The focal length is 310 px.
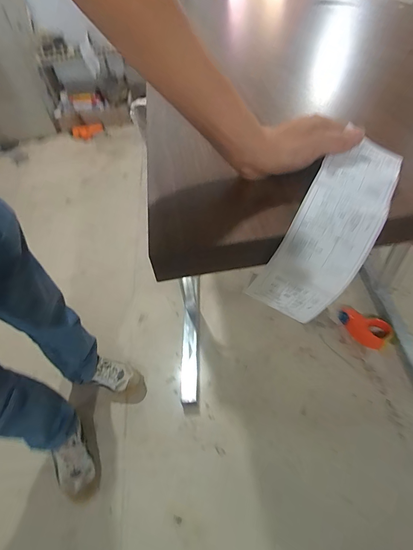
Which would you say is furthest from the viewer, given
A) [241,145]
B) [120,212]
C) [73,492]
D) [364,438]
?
[120,212]

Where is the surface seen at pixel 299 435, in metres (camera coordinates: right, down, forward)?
(0.269, 0.466, 0.899)

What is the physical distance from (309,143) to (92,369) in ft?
3.035

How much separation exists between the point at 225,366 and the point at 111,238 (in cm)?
85.9

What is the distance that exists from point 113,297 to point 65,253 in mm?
339

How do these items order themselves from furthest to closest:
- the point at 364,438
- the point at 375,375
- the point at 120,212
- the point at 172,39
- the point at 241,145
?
the point at 120,212, the point at 375,375, the point at 364,438, the point at 241,145, the point at 172,39

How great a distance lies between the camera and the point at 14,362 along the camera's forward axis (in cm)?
79.5

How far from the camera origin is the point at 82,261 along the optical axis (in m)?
1.430

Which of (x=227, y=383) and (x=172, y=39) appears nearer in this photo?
(x=172, y=39)

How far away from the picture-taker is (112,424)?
98.7cm

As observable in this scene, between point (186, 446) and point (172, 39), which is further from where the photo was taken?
point (186, 446)

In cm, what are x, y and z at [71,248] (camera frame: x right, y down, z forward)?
(-64.3, -12.5, 147.8)

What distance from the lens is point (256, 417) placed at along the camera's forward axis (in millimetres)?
955

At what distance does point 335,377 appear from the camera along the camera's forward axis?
40.26 inches

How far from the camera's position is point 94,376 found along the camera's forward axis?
1.002 m

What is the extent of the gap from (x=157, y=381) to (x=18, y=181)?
1764 millimetres

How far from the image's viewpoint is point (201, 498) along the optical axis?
2.756ft

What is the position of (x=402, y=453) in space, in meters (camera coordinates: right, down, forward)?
(0.554, 0.503, 0.875)

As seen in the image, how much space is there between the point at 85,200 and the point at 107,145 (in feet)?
2.308

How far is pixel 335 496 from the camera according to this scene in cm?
80.9

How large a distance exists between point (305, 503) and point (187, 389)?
1.470 ft

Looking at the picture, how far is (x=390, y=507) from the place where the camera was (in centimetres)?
79.3

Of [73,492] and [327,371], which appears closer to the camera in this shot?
[73,492]
